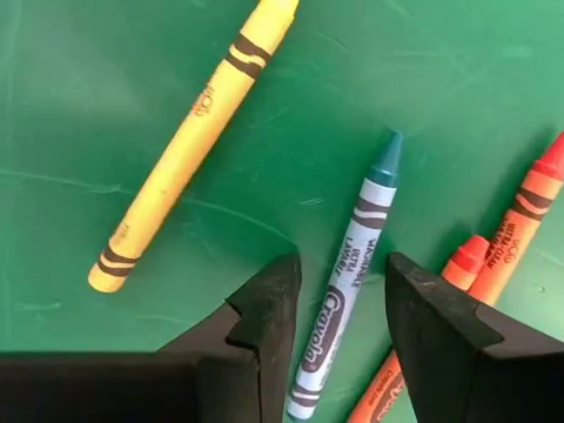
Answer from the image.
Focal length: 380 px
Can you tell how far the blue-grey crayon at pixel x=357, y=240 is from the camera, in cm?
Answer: 10.3 cm
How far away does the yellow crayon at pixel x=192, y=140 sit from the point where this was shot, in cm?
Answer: 9.1 cm
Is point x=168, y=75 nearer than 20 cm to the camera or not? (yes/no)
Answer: yes
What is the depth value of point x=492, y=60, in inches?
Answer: 3.6 in
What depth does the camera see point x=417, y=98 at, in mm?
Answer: 96 mm
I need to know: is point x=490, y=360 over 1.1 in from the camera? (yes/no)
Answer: yes
